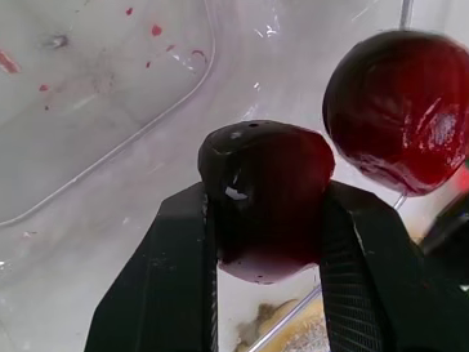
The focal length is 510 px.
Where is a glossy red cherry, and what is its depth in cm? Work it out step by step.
Location: (411, 99)
Opposite edges: (356, 166), (459, 44)
Apparent size = √((459 - 356)² + (166 - 44)²) = 160 px
Real size ≈ 2.9 cm
Depth = focal length · real size / apparent size = 510 · 2.9 / 160 = 9.2 cm
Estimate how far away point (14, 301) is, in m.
0.171
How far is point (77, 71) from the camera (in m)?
0.141
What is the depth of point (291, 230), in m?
0.090
